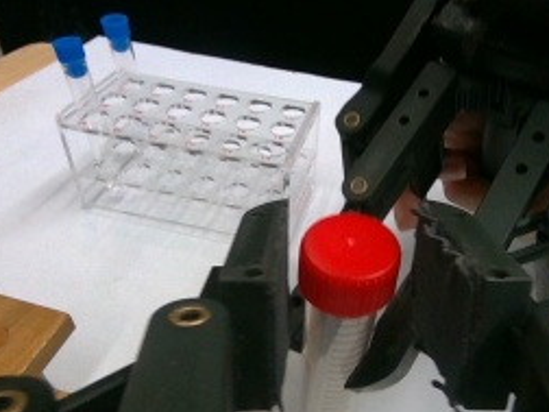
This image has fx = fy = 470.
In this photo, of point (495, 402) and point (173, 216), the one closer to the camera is point (495, 402).
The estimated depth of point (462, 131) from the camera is 6.9 inches.
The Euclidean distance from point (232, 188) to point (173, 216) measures 2.5 inches.
